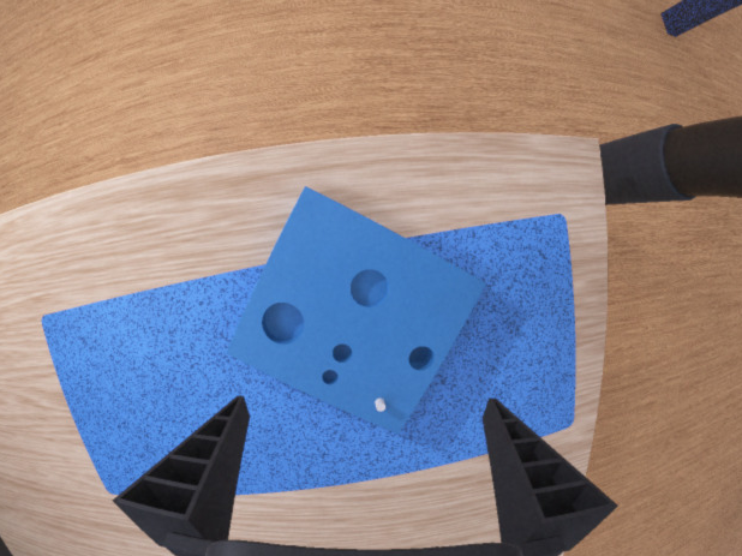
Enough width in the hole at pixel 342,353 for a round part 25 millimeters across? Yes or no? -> no
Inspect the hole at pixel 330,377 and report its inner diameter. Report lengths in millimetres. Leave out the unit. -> 13
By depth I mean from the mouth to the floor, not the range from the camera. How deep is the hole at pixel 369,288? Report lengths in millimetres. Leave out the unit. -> 8
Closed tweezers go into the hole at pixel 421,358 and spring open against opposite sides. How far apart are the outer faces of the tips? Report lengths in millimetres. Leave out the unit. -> 22
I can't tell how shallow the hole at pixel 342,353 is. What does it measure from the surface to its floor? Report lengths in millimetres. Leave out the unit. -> 12
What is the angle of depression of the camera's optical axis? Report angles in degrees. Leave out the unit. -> 82
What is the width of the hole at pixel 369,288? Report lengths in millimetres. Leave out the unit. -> 30
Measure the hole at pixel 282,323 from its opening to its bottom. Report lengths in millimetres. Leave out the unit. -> 13
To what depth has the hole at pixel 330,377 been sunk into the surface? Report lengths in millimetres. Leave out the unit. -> 10
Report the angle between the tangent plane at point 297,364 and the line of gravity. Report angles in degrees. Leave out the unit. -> 90
